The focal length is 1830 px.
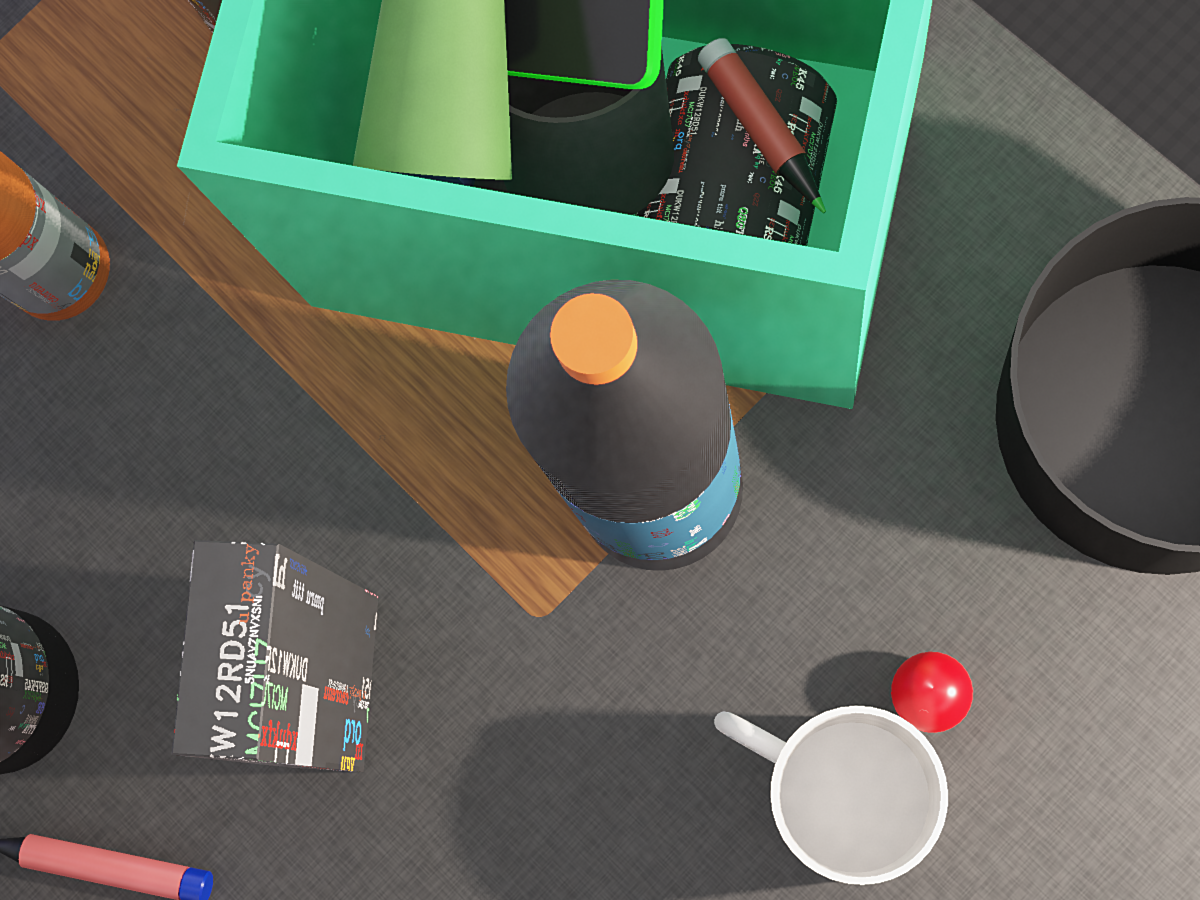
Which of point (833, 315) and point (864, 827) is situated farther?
point (864, 827)

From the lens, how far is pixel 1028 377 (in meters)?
0.948

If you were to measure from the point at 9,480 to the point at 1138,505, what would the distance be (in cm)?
60.3

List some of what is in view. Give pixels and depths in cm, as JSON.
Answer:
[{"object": "mug", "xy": [852, 791], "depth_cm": 91.6}, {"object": "ball", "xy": [932, 692], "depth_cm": 88.6}]

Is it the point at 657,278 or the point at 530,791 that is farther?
the point at 530,791

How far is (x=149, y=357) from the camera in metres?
1.008

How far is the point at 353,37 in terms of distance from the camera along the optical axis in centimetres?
94.2

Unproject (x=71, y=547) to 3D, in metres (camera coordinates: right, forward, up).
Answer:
(-0.287, 0.991, -0.053)

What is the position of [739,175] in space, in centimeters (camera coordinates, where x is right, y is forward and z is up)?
(6.8, 89.5, 13.4)

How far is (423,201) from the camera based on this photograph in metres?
0.773

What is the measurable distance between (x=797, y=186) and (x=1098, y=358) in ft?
0.638

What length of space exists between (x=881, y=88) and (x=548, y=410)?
0.658 ft

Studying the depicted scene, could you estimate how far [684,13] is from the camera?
972 mm

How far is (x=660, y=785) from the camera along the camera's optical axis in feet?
3.055

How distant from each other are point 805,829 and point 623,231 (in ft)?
1.095

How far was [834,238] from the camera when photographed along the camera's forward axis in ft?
3.199

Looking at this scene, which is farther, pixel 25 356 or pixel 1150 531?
pixel 25 356

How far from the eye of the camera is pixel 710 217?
2.925ft
